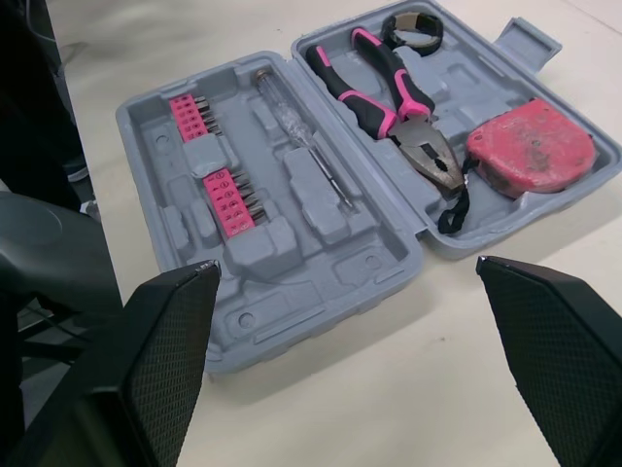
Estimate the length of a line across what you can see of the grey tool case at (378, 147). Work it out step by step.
True span ≈ 24.8 cm
Opposite edges: (155, 249), (535, 77)
Span in pixels = √((535 - 155)² + (249 - 77)²) = 417 px
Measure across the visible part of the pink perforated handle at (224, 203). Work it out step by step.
True span ≈ 1.6 cm
Opposite edges: (214, 209), (241, 196)
Span in pixels = √((241 - 214)² + (209 - 196)²) = 30 px
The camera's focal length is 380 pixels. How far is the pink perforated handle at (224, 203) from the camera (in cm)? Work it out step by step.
Distance from the camera = focal length × true span / span in pixels = 380 × 1.6 / 30 = 20.3 cm
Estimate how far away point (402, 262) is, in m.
0.184
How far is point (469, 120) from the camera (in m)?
0.232
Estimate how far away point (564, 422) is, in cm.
6.9
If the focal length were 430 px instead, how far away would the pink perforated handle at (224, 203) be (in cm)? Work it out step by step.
Distance from the camera = focal length × true span / span in pixels = 430 × 1.6 / 30 = 22.9 cm
